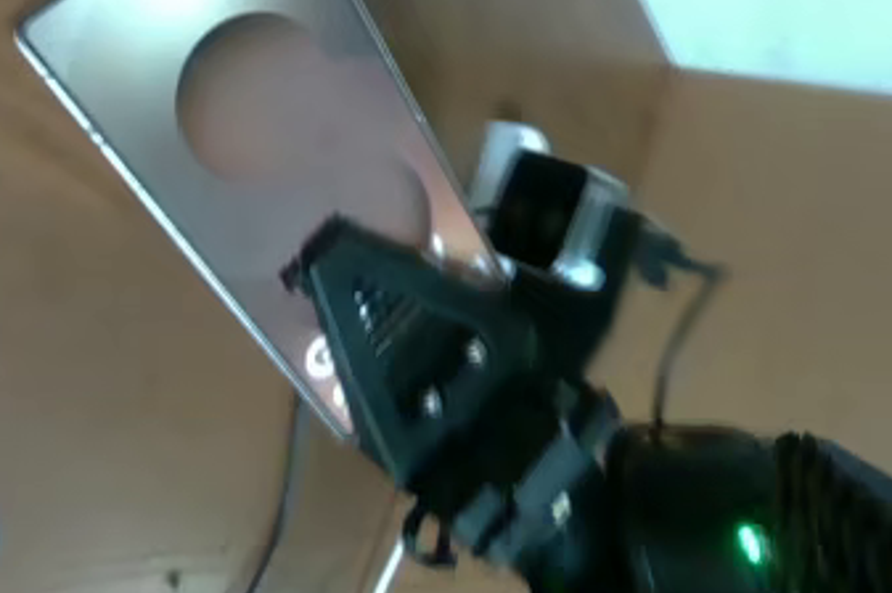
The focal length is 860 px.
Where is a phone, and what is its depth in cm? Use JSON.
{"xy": [210, 54], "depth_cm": 21.1}
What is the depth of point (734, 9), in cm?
83.7
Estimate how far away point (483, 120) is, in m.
0.625
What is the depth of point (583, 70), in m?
0.785
